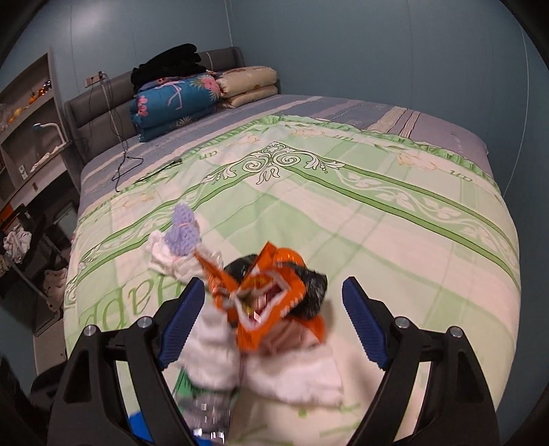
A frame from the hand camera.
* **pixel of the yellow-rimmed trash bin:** no yellow-rimmed trash bin in this image
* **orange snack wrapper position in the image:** 267,295
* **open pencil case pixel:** can't see any open pencil case
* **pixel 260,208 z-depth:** 15 in
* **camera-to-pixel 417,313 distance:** 7 in
